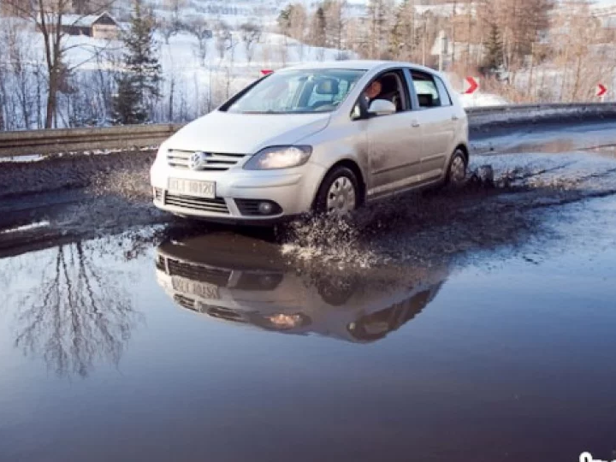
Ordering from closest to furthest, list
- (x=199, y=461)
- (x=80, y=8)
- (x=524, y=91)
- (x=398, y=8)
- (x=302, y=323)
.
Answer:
1. (x=199, y=461)
2. (x=302, y=323)
3. (x=80, y=8)
4. (x=524, y=91)
5. (x=398, y=8)

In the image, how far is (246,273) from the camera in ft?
18.3

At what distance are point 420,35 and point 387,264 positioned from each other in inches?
2496

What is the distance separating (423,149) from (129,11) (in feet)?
75.3

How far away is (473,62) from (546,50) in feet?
26.0

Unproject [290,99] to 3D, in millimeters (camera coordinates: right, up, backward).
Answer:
(-191, 1430, -7421)

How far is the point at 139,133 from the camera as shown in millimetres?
11611

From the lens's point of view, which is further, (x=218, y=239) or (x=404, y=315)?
(x=218, y=239)

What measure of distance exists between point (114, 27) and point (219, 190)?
1338 inches

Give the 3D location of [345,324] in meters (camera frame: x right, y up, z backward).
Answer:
(0.25, -0.63, -4.55)

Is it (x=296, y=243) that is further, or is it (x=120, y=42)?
(x=120, y=42)

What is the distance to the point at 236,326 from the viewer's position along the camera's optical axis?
4506 mm

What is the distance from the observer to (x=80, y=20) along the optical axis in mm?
21724

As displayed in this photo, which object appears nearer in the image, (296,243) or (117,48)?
(296,243)

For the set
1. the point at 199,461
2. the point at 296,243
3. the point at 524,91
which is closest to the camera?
the point at 199,461

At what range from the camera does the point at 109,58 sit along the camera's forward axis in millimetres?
22592

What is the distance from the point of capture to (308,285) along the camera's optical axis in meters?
5.29

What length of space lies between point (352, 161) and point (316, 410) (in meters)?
3.84

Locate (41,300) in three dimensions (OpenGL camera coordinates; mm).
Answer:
(-1921, -503, -4932)

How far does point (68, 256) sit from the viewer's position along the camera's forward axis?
5985 millimetres

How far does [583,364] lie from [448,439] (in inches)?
49.3

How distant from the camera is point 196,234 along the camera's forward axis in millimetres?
6779

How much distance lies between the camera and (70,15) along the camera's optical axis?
819 inches
